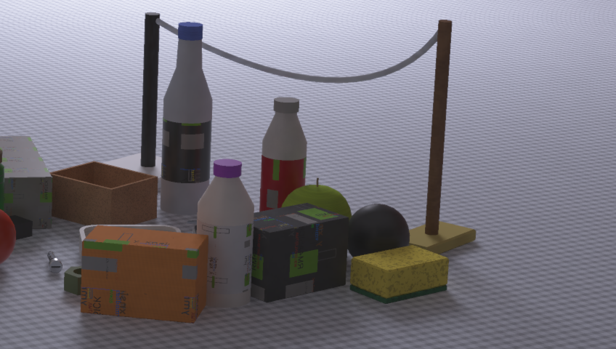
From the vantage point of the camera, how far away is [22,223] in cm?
245.1

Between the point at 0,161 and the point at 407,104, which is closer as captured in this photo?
the point at 0,161

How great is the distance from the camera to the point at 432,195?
97.84 inches

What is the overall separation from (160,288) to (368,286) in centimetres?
24.6

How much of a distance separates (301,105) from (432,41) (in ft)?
2.502

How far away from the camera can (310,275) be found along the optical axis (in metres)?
2.302

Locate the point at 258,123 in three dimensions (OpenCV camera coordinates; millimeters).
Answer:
(-72, -73, 3068)

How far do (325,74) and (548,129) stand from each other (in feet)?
1.496

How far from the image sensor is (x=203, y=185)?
2.588m

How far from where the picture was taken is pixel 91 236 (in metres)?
2.203

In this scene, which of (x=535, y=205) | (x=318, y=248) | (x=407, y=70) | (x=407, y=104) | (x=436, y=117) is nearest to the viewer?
(x=318, y=248)

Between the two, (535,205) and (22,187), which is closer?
(22,187)

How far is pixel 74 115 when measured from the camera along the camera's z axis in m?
3.062

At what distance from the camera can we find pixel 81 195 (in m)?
2.516

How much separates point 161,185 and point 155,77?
7.06 inches

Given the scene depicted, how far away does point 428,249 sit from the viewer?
244.8 centimetres

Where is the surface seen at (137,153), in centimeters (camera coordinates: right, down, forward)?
(-22.6, -2.7, 280.5)
